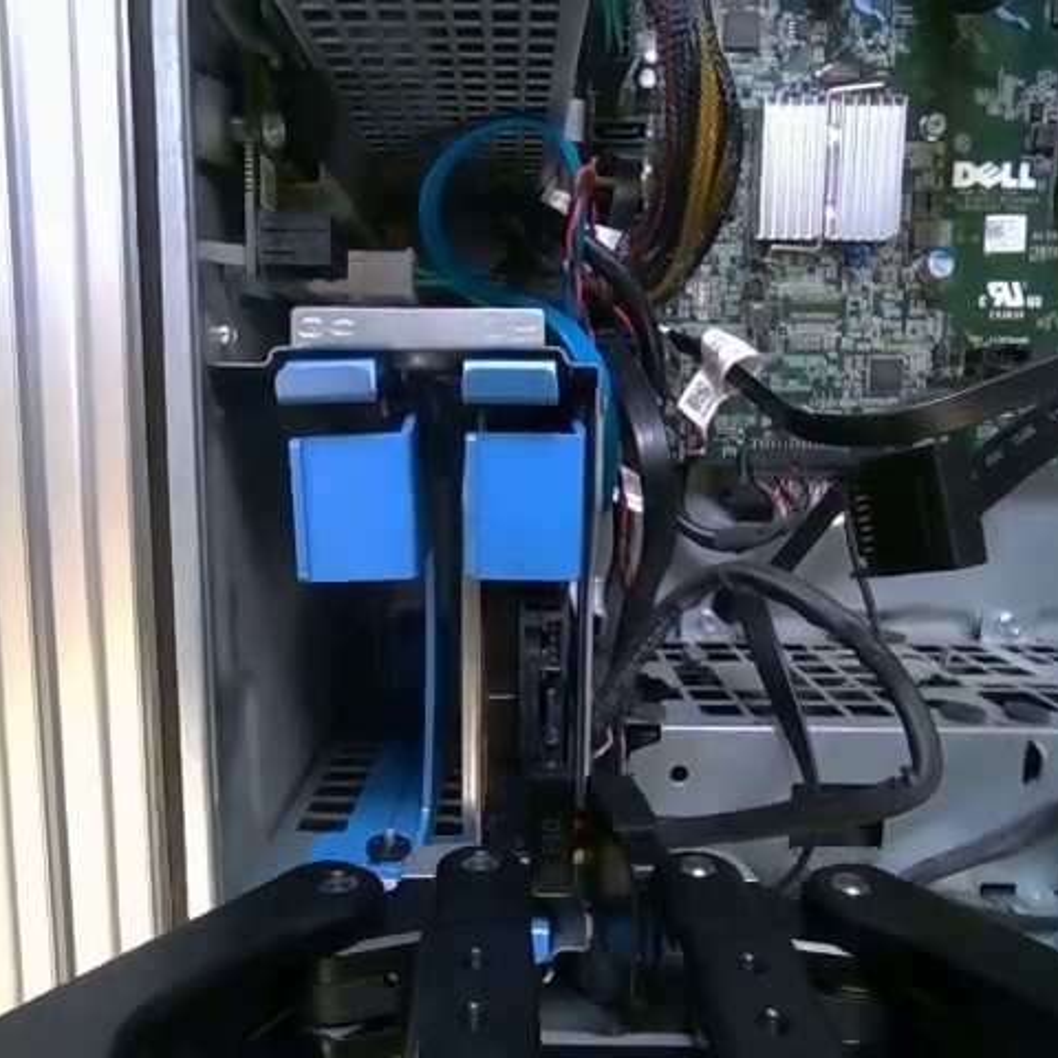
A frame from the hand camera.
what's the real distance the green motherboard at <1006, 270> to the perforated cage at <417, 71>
20.9 cm

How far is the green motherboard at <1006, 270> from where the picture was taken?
27.7 cm

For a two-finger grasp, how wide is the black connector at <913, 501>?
1.3 cm

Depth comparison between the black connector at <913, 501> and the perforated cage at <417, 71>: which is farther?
the perforated cage

